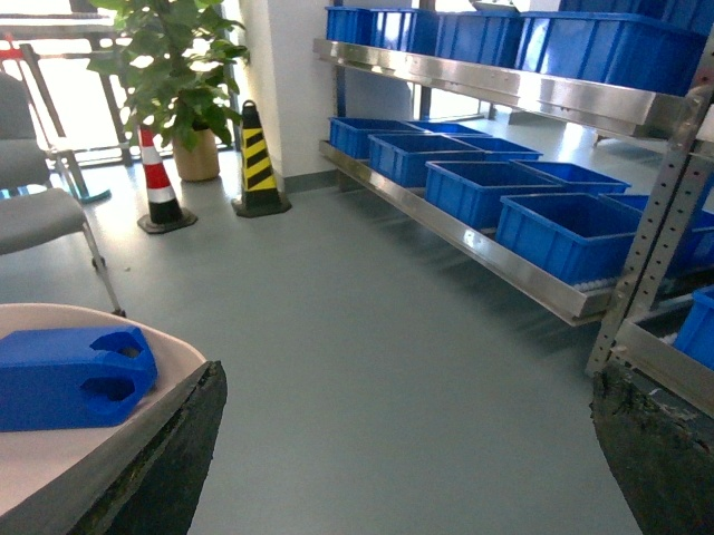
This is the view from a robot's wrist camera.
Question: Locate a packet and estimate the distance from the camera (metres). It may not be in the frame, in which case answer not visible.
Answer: not visible

